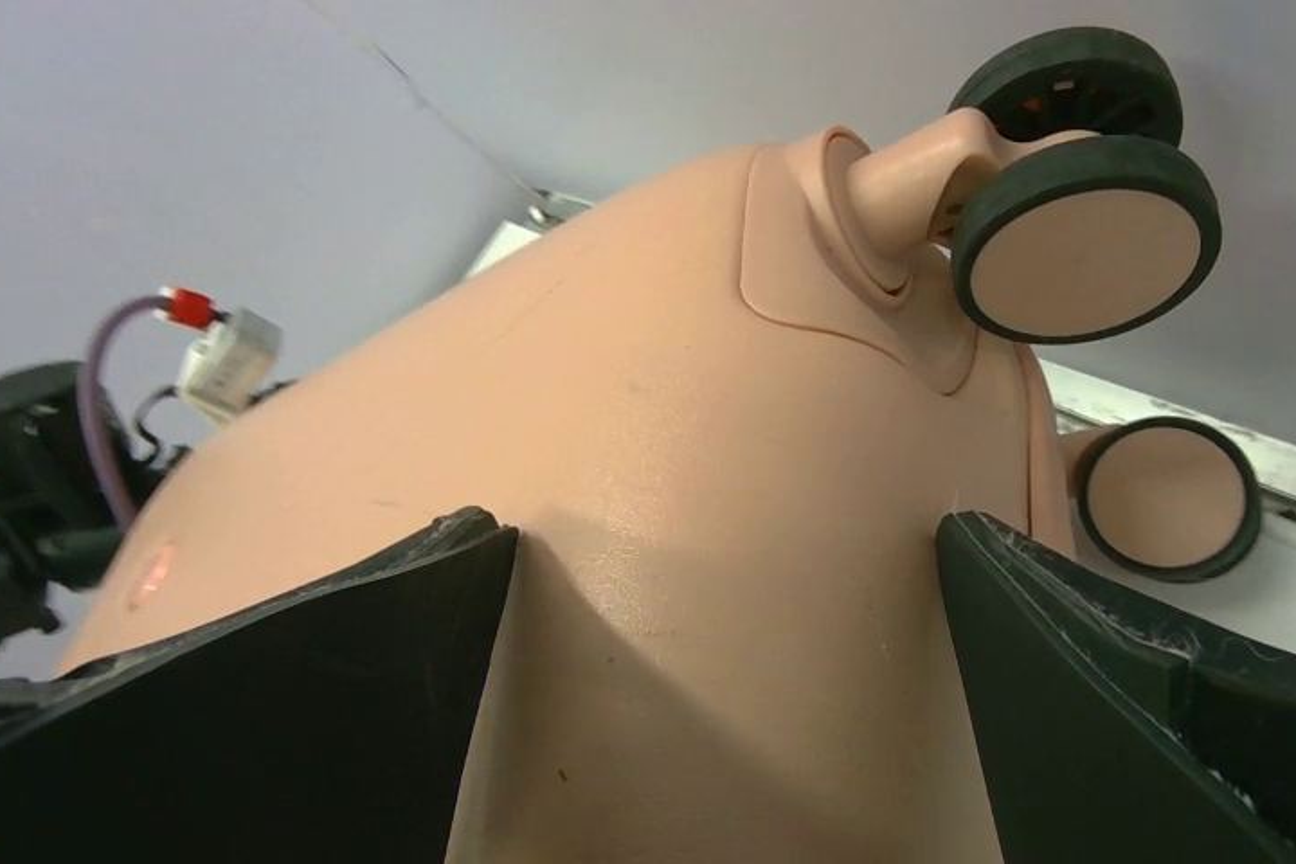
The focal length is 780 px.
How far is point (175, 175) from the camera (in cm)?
64.4
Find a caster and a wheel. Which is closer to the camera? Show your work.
Caster: at (1167, 495), depth ~ 28.3 cm
Wheel: at (1086, 238), depth ~ 14.8 cm
Compare the depths: 14.8 < 28.3
Answer: wheel
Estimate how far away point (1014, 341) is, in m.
0.171
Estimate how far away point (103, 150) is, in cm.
61.3
